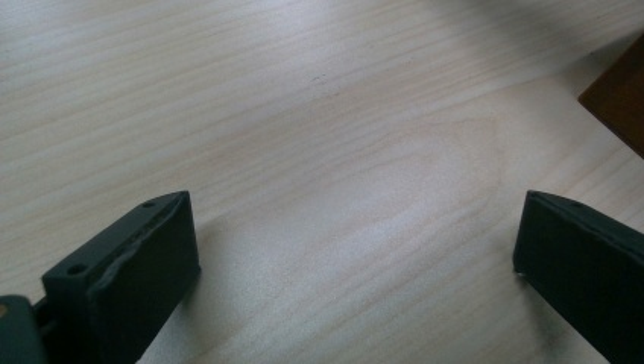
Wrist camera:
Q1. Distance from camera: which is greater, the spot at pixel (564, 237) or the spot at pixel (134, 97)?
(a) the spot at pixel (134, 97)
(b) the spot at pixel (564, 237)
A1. a

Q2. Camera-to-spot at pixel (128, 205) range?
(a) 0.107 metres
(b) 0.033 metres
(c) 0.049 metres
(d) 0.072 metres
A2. a

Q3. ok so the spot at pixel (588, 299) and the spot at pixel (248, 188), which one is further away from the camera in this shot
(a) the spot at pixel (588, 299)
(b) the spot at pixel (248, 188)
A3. b

